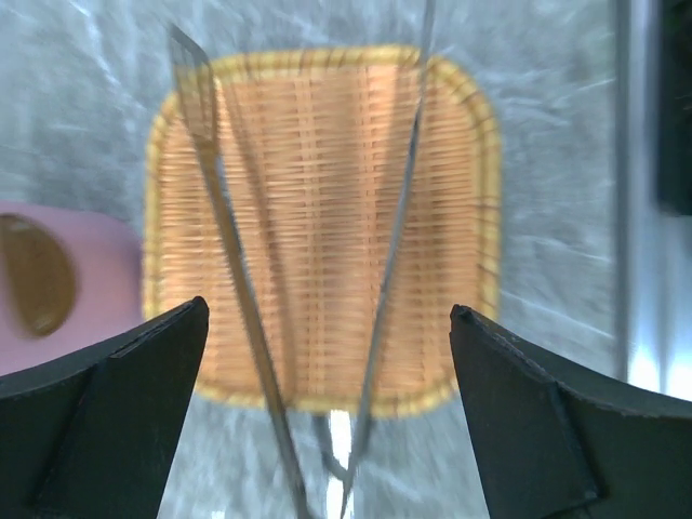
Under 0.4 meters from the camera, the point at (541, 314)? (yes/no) yes
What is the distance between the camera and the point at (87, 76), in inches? approx. 11.1 inches
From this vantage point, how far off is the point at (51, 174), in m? approx. 0.286 meters
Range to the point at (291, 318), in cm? approx. 24.5 centimeters
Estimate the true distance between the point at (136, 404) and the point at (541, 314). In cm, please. approx. 20.8 centimeters
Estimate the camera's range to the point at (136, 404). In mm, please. approx. 100 millimeters
